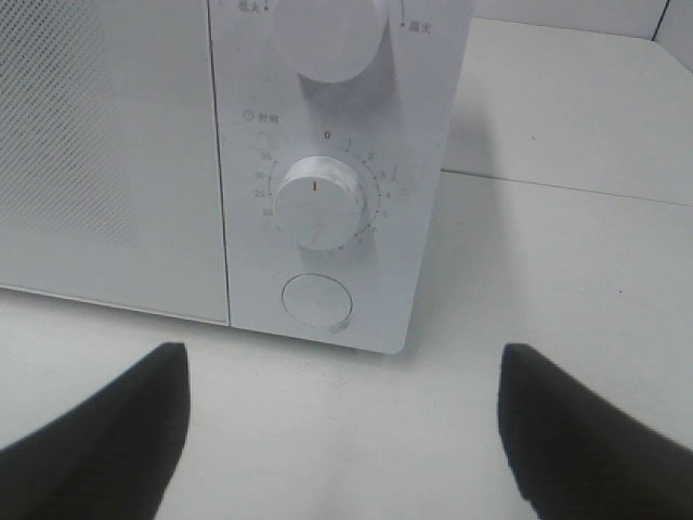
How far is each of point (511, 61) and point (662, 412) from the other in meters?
0.617

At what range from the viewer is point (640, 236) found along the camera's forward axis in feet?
1.444

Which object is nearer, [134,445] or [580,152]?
[134,445]

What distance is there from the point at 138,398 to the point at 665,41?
1082 mm

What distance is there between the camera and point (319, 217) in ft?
0.724

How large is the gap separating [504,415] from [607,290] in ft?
0.976

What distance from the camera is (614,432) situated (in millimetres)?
83

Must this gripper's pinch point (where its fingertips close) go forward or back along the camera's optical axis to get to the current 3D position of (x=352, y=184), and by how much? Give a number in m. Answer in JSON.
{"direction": "forward", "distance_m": 0.098}

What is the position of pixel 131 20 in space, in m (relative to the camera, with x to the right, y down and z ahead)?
(-0.081, -0.083, 0.206)

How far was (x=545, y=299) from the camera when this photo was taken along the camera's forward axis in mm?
362

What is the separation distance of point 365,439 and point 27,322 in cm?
19.6

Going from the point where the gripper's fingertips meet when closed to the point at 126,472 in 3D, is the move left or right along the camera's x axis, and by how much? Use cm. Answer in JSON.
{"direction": "left", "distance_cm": 3.5}

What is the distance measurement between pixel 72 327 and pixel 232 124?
0.163 metres

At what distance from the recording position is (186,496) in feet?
0.760

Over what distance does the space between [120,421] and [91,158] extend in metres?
0.191

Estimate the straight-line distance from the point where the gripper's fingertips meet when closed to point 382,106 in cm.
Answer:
12.1

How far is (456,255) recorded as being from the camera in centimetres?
39.3

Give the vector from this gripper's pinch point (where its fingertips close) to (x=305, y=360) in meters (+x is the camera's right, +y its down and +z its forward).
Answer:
(-0.023, 0.036, 0.178)

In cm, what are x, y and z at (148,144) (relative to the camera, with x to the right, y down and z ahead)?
(-8.6, -4.1, 23.5)

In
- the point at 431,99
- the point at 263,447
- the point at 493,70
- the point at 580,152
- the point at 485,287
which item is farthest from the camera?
the point at 493,70

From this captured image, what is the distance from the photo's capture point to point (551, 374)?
10.3cm

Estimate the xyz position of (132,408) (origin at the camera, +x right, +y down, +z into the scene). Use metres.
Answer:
(-0.035, 0.027, 0.088)

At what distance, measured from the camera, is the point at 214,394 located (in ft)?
0.902

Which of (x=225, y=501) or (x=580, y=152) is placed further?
(x=580, y=152)

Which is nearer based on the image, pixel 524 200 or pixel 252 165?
pixel 252 165

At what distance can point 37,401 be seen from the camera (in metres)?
0.262

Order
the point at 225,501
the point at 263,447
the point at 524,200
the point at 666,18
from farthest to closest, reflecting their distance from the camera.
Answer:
the point at 666,18 > the point at 524,200 > the point at 263,447 > the point at 225,501
